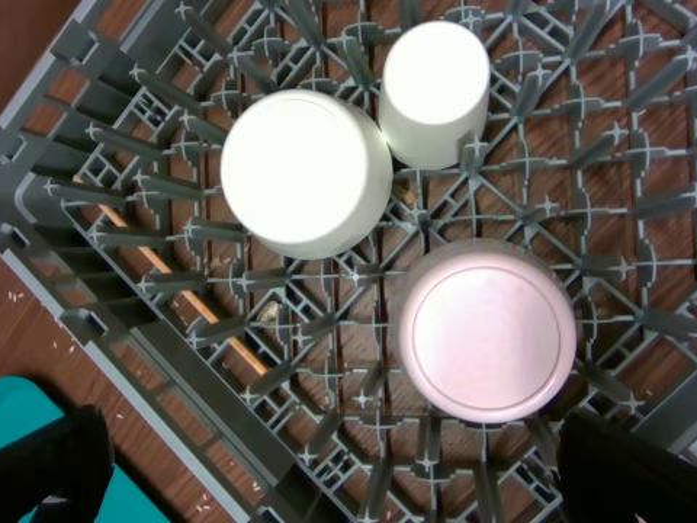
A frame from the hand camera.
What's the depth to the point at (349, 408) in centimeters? 37.9 cm
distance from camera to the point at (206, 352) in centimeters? 39.6 cm
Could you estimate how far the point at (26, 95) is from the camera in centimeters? 32.8 cm
